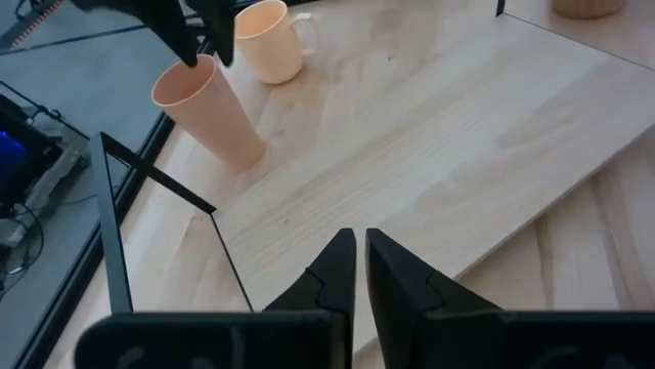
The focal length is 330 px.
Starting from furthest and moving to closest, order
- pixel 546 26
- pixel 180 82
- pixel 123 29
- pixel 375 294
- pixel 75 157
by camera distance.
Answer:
pixel 123 29 > pixel 75 157 > pixel 546 26 > pixel 180 82 > pixel 375 294

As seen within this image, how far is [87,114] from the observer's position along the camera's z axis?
2.368 m

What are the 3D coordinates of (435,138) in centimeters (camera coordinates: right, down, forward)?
(10.0, -4.6, 31.6)

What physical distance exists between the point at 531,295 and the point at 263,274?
0.726ft

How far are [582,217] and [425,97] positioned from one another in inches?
7.07

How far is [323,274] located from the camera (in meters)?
0.072

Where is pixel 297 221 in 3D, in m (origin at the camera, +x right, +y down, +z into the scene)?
(-0.031, 0.032, 0.311)

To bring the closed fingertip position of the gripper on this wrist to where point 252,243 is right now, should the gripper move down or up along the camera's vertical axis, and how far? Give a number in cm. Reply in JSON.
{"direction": "down", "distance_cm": 3.3}

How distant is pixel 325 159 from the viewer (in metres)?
0.341

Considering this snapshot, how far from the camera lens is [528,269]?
27.2 centimetres

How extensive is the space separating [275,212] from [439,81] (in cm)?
22.1

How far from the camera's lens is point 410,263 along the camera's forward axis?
7.8 cm

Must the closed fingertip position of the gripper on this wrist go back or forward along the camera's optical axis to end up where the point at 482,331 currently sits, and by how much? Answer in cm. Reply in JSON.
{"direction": "back", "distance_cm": 7.0}

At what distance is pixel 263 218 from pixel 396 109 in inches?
7.01

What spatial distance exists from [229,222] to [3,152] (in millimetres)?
2195

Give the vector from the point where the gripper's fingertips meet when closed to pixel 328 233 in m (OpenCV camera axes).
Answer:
(-0.012, 0.021, 0.185)

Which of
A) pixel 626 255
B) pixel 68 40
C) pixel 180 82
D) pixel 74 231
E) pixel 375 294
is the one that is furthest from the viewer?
pixel 68 40

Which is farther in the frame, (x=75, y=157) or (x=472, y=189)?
(x=75, y=157)

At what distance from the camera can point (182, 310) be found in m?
0.344

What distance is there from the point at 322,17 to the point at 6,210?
210.8cm

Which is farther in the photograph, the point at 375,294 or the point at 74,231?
the point at 74,231

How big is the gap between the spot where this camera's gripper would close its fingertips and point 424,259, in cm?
16.5

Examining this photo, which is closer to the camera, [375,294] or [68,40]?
[375,294]

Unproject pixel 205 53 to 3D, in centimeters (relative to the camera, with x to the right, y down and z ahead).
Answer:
(-22.7, -24.2, 59.7)

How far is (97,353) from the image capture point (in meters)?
0.036

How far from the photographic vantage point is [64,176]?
201.1 cm

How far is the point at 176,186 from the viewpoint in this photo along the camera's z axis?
1.006 feet
